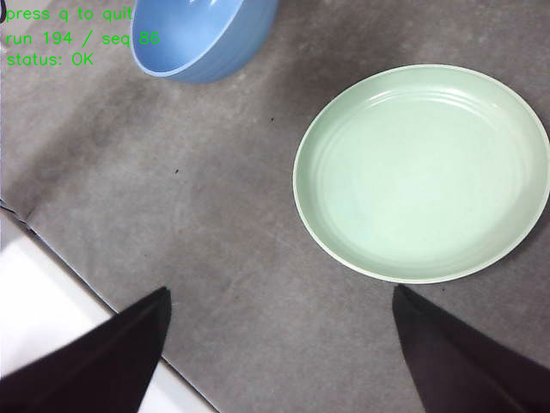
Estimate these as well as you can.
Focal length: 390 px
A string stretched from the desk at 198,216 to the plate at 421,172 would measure 22 cm.
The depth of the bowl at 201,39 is 42 cm.
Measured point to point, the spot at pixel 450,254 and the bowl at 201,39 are 33 cm apart.
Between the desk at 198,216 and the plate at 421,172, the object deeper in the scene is the desk.
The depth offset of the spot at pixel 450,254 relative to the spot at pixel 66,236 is -15 cm.
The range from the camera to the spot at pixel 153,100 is 50 cm.
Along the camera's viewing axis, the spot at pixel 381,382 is 29 cm out.
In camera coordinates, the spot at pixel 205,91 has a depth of 47 cm.
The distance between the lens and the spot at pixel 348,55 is 42 cm.
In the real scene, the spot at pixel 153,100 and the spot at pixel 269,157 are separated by 20 cm, point to point.
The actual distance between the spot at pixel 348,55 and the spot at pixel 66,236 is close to 38 cm.
